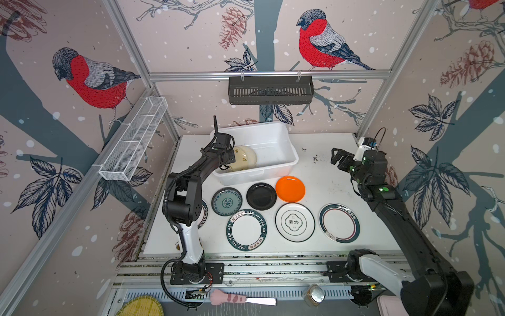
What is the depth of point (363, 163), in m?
0.599
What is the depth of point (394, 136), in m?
0.955
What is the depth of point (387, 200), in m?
0.522
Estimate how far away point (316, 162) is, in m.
1.114
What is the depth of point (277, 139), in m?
1.159
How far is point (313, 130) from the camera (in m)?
1.283
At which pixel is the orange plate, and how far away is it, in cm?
(289, 188), 97.8 cm
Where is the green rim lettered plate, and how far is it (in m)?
(246, 226), 0.860 m
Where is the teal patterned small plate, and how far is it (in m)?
(232, 206), 0.928 m
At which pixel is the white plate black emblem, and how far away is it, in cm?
(294, 222), 87.5 cm
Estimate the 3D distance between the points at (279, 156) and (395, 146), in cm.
58.2
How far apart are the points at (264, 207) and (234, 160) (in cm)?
26.7
